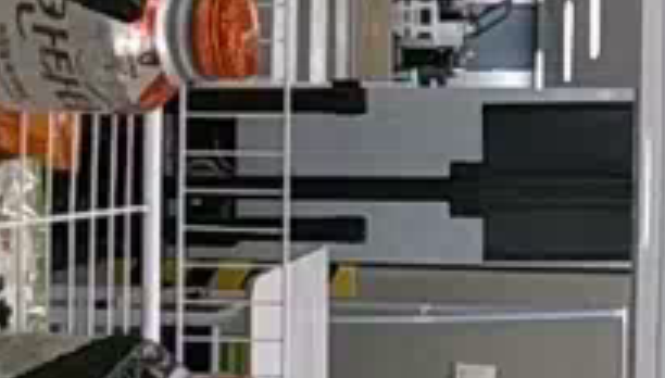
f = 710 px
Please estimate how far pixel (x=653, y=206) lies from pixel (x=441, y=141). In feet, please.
5.6 feet
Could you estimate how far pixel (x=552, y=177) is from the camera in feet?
4.4 feet
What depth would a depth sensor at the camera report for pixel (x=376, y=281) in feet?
7.1 feet
